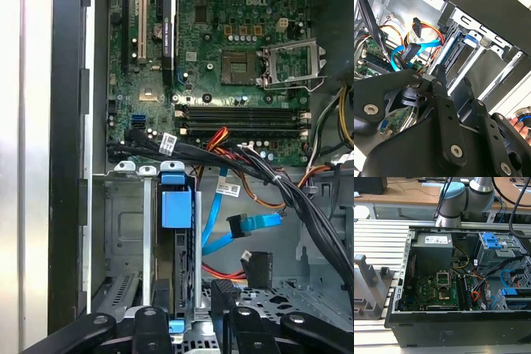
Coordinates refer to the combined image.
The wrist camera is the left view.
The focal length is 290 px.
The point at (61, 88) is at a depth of 19.4cm.
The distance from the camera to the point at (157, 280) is 21.3cm.
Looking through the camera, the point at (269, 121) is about 35.0cm away.
